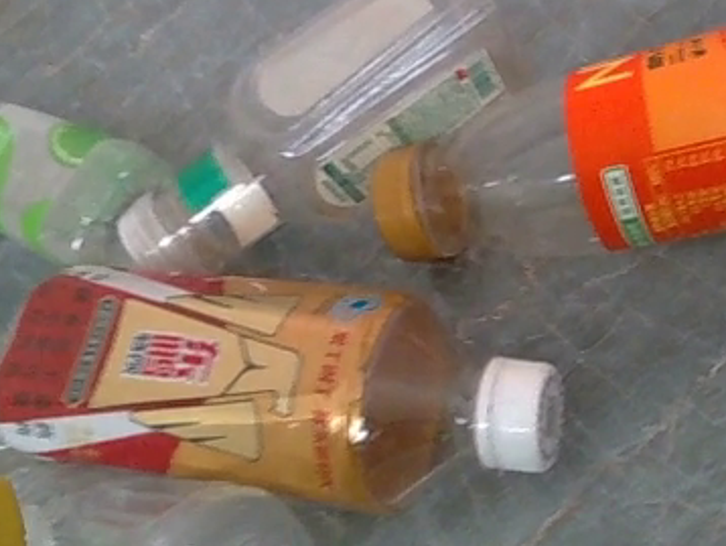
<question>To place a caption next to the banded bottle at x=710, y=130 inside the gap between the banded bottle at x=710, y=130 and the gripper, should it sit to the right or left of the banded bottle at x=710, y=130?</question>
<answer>Left</answer>
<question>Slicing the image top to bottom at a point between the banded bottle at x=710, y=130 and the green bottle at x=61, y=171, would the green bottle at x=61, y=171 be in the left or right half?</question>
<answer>Left</answer>
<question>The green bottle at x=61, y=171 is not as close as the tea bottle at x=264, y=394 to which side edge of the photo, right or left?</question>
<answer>Right</answer>
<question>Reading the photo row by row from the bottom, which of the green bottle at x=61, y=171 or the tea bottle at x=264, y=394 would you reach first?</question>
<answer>The tea bottle</answer>
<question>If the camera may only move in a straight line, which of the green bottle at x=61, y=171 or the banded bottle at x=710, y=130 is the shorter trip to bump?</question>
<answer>The banded bottle</answer>
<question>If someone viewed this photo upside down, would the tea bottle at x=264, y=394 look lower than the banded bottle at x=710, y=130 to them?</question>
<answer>No</answer>
